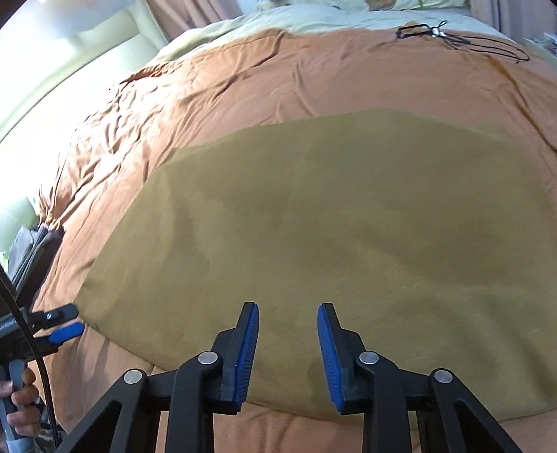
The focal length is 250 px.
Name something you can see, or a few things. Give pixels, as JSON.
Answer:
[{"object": "orange fleece blanket", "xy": [299, 78]}, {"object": "olive-tan folded cloth", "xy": [356, 231]}]

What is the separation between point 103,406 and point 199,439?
0.035 metres

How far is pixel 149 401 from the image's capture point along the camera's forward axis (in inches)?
2.51

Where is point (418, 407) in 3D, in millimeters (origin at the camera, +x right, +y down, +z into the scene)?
(44, 56, 59)

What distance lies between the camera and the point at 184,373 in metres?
0.071

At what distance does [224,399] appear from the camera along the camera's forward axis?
6.5 centimetres

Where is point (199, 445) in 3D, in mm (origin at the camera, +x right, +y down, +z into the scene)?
(-20, 51, 44)

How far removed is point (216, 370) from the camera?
7.6 cm

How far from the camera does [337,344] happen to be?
8.7cm

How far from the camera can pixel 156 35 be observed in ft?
3.791

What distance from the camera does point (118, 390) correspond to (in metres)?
0.060

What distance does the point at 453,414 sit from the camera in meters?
0.046
